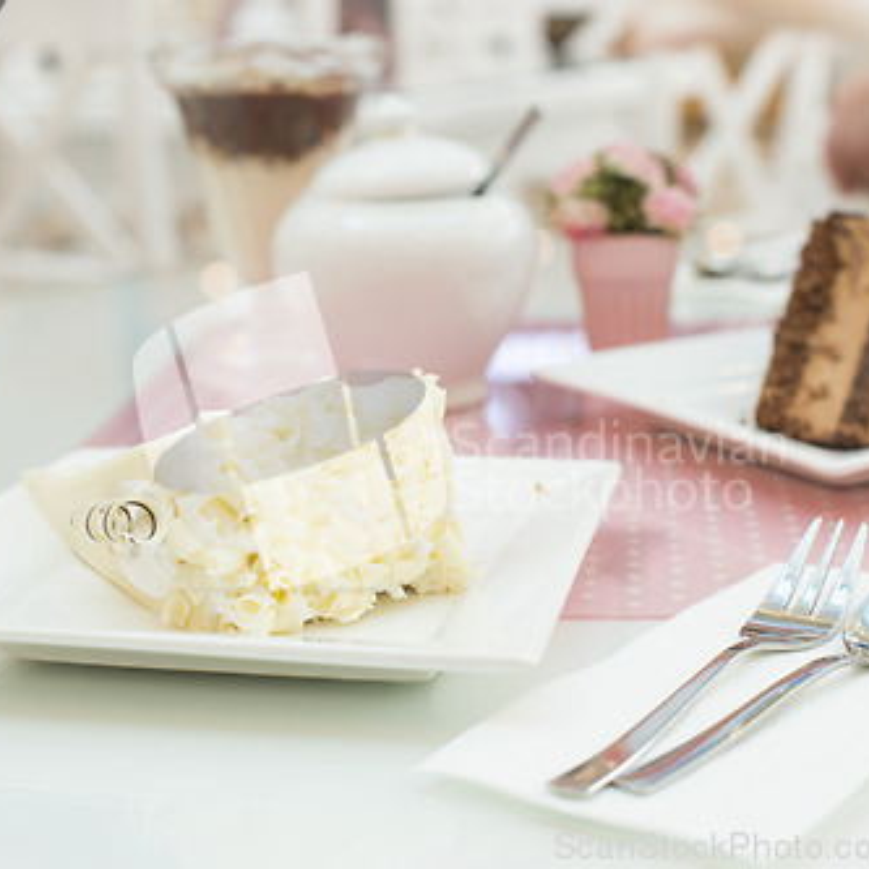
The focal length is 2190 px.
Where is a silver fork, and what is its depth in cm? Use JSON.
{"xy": [758, 632], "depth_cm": 57.4}
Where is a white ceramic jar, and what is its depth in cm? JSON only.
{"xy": [411, 254], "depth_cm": 82.3}
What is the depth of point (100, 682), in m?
0.577
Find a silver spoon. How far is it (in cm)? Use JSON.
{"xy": [867, 643], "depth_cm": 55.7}
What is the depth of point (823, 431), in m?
0.742
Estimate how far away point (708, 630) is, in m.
0.586
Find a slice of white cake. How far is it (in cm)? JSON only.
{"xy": [272, 510], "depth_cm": 56.6}
